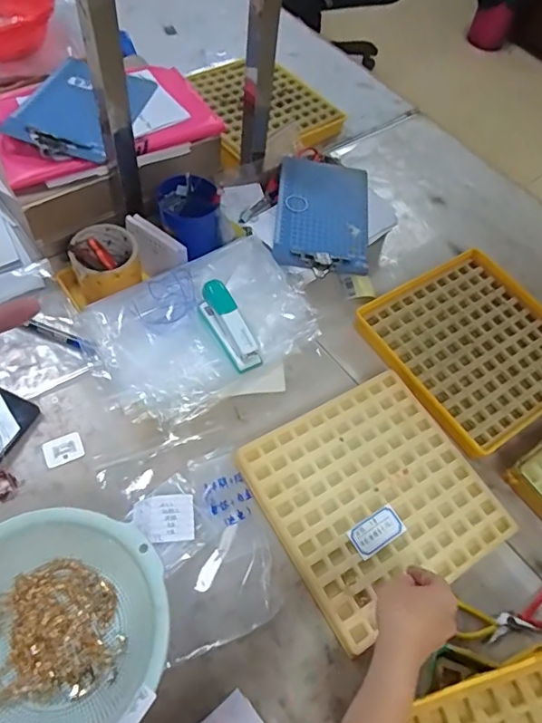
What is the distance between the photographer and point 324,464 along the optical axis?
637 mm

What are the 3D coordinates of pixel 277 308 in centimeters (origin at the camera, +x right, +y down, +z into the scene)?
(0.9, -7.0, 66.5)

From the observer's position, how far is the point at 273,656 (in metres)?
0.54

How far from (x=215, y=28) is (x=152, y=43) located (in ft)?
0.49

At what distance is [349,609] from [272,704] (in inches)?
4.82

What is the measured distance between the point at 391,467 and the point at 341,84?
903 millimetres

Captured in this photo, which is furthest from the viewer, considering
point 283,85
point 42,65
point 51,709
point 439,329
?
point 283,85

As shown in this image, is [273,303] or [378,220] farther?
[378,220]

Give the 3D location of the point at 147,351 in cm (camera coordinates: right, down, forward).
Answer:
(-16.1, -1.2, 65.4)

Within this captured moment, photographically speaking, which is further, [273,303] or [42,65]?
[42,65]

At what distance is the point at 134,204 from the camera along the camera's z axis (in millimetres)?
755

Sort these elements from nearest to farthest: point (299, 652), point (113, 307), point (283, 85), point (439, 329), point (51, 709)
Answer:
point (51, 709), point (299, 652), point (113, 307), point (439, 329), point (283, 85)

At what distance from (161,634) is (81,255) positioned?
0.46 m

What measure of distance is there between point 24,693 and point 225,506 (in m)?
0.27

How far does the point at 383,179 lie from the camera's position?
95.3 centimetres

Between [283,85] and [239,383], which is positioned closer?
[239,383]

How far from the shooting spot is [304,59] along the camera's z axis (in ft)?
3.72

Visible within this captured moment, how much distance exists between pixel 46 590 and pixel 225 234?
518mm

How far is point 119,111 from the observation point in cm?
65.5

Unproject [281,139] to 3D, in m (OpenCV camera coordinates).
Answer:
(0.018, -0.391, 0.885)

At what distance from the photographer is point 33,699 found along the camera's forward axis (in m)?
0.49

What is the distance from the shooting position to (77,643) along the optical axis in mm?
517

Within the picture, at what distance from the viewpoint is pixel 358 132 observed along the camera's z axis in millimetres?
1029
